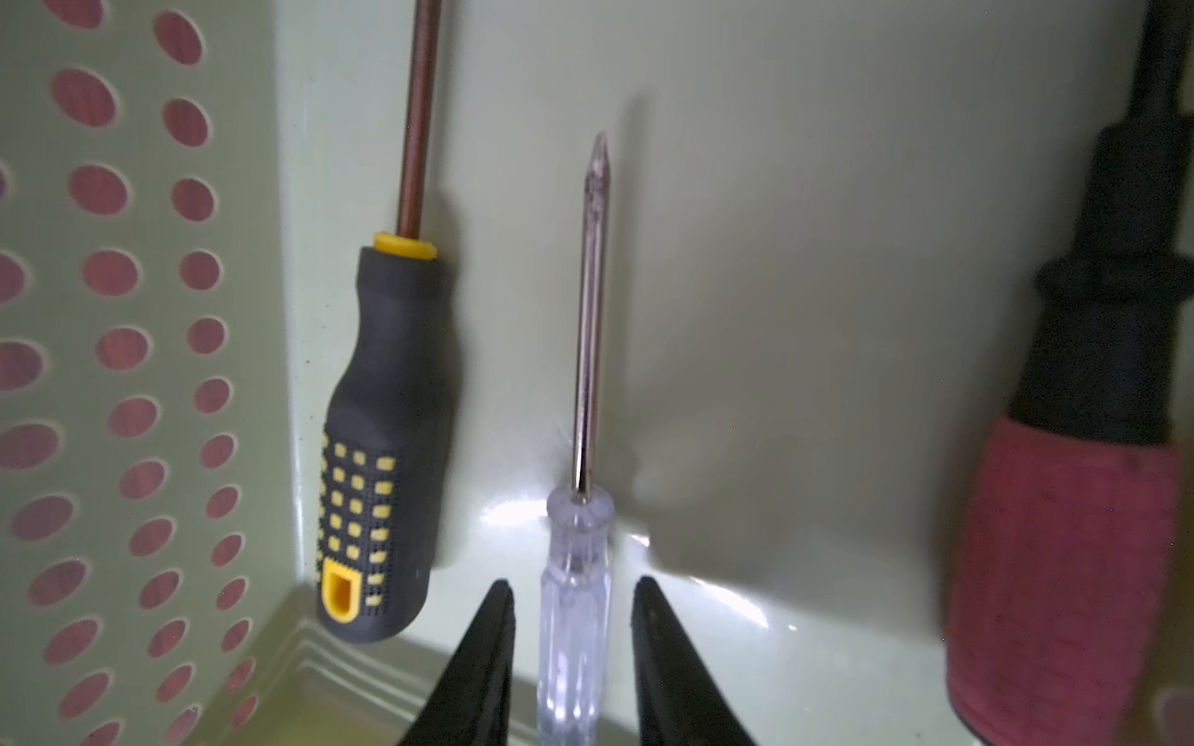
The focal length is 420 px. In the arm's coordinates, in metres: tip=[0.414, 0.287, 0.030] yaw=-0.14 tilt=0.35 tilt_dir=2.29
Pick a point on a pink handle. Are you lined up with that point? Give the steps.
Pink handle: pixel (1067, 534)
Where the gripper would land: (587, 602)
Error right in the picture ~ 0.077 m
Error up in the picture ~ 0.034 m
Picture right, in the arm's axes = (cos(yaw), sin(yaw)) = (cos(-0.14), sin(-0.14)) = (0.990, -0.140)
Picture up, in the arm's axes = (-sin(yaw), cos(yaw)) = (0.140, 0.990)
Move = error right * picture right + error up * picture up = 0.077 * (0.990, -0.140) + 0.034 * (0.140, 0.990) = (0.081, 0.023) m
New position = tip + move = (0.414, 0.287) + (0.081, 0.023) = (0.495, 0.310) m
Distance to move = sqrt(0.081**2 + 0.023**2) = 0.084 m
Lined up (within 0.02 m)? 0.084 >= 0.02, so no
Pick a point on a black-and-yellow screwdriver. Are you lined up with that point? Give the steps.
Black-and-yellow screwdriver: pixel (383, 431)
Where the gripper would land: (587, 602)
Error right in the picture ~ -0.046 m
Error up in the picture ~ 0.037 m
Picture right, in the arm's axes = (cos(yaw), sin(yaw)) = (cos(-0.14), sin(-0.14)) = (0.990, -0.140)
Picture up, in the arm's axes = (-sin(yaw), cos(yaw)) = (0.140, 0.990)
Move = error right * picture right + error up * picture up = -0.046 * (0.990, -0.140) + 0.037 * (0.140, 0.990) = (-0.040, 0.043) m
New position = tip + move = (0.414, 0.287) + (-0.040, 0.043) = (0.374, 0.330) m
Distance to move = sqrt((-0.040)**2 + 0.043**2) = 0.059 m
Lined up (within 0.02 m)? 0.059 >= 0.02, so no
